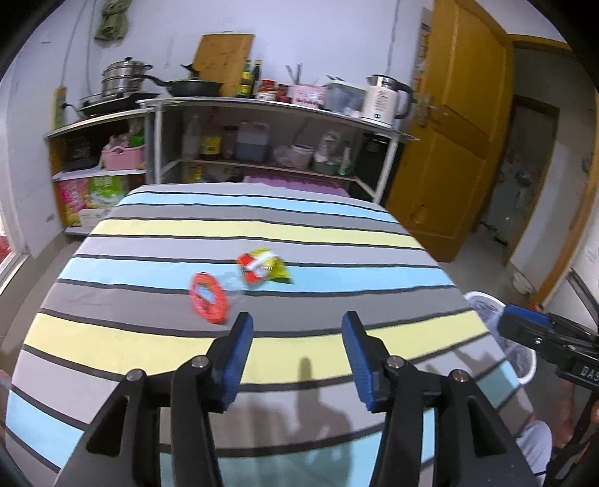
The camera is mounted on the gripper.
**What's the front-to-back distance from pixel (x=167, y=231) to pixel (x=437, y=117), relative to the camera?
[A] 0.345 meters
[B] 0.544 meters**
B

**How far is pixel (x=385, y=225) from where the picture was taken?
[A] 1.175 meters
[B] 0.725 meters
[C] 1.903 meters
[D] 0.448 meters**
D

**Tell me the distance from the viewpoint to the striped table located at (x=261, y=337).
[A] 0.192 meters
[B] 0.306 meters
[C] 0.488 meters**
A

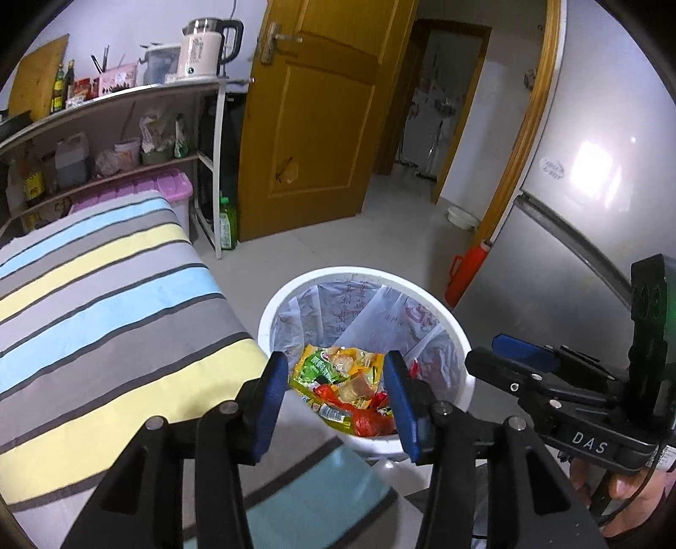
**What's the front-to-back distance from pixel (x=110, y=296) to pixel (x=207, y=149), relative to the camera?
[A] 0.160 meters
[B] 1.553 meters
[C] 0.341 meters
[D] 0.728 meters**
D

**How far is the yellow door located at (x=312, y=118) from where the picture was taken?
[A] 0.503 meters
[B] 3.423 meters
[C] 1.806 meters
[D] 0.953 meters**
D

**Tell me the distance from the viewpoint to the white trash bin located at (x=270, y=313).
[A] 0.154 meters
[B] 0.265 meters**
B

